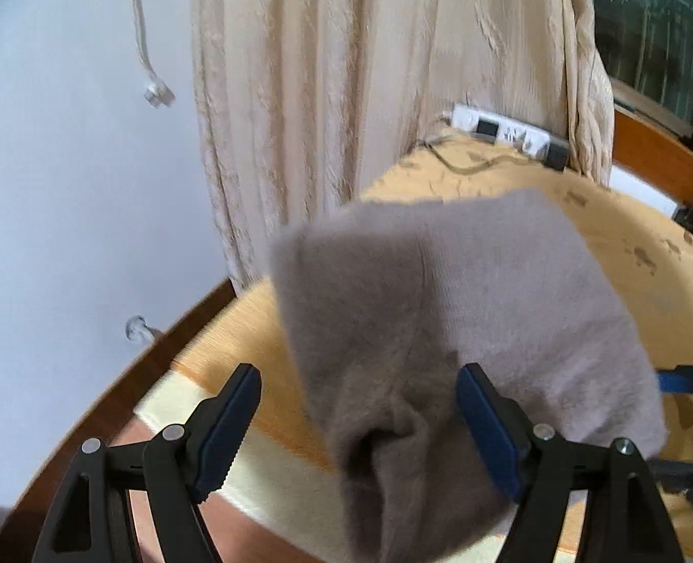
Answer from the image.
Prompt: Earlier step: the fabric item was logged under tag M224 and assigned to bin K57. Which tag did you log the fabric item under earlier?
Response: tag M224

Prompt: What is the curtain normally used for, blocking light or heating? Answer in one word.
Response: blocking

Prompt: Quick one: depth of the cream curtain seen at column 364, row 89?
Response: The picture puts the cream curtain seen at column 364, row 89 at a depth of 51 centimeters.

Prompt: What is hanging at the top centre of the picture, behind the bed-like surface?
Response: a cream curtain

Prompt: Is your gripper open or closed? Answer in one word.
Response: open

